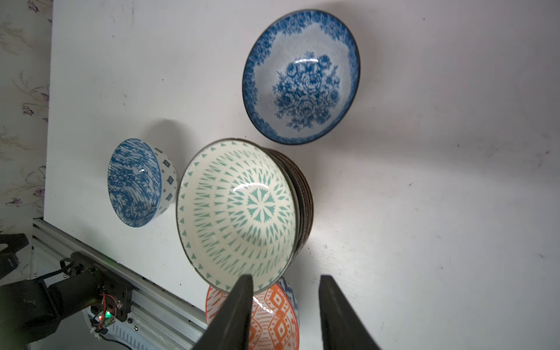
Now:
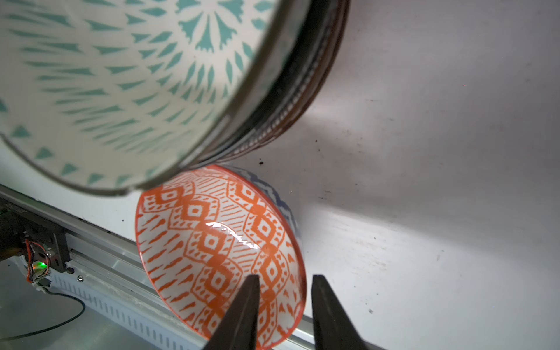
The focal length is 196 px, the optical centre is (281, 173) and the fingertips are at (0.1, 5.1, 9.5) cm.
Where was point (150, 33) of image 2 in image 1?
[235, 211]
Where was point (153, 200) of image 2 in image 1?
[217, 292]
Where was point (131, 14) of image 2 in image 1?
[228, 205]
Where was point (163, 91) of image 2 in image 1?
[239, 237]
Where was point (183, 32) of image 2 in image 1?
[248, 212]
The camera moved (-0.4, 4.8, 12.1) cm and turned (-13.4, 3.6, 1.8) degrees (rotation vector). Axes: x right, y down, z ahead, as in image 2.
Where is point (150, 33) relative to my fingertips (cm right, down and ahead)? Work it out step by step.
In image 1: (235, 211)
Lens distortion: small, but non-square pixels can throw off triangulation
Estimated depth ~ 9.2 cm
Right of the camera ~ -6.2 cm
Down from the camera ~ -6.2 cm
From the fingertips = (right, down, depth) - fingertips = (-6.2, -6.2, 9.2) - (0.1, 5.1, 9.5) = (-6.3, -11.3, -0.3) cm
Between the fingers? no
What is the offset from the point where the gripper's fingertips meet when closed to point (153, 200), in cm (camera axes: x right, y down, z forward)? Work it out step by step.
In image 1: (217, 292)
Lens distortion: small
Without the rotation = (217, 292) rotated by (13.4, -3.6, -1.8) degrees = (213, 240)
Parallax in x = 213 - 153 = 60 px
Pixels from centre = 213 - 281 = -68 px
Depth = (focal length * move right - pixels from centre * move ahead) / parallax = (196 * (-0.4) - (-68) * 12.1) / 60 = (-78.4 - (-822.8)) / 60 = 744.4 / 60 = 12.4 cm
Right of the camera = (x - centre x) * depth / focal length = (153 - 281) * 12.4 / 196 = -8.1 cm
Down from the camera = (y - centre y) * depth / focal length = (200 - 173) * 12.4 / 196 = 1.7 cm
From the fingertips = (right, down, depth) - fingertips = (-8.1, 1.7, 12.4) - (0.1, 5.1, 9.5) = (-8.2, -3.4, 2.9) cm
Between the fingers? no
